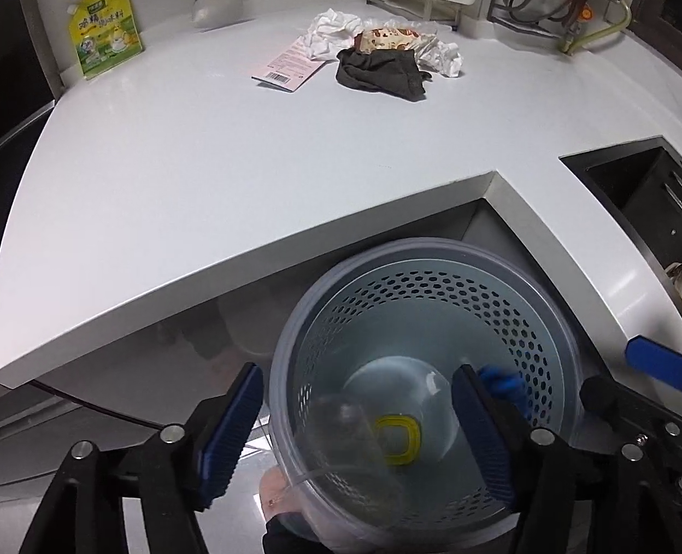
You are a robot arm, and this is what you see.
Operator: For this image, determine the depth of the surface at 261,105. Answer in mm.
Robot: The camera is separated from the surface at 261,105 by 301 mm.
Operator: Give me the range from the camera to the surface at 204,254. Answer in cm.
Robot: Along the camera's viewing axis, the surface at 204,254 is 20.7 cm out.
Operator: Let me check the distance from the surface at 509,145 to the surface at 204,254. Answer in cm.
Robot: Going straight from the surface at 509,145 to the surface at 204,254 covers 28.6 cm.
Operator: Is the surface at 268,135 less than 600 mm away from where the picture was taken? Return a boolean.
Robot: True
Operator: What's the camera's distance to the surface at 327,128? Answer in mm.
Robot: The surface at 327,128 appears at a camera distance of 277 mm.
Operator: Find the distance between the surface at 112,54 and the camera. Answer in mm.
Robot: Along the camera's viewing axis, the surface at 112,54 is 405 mm out.
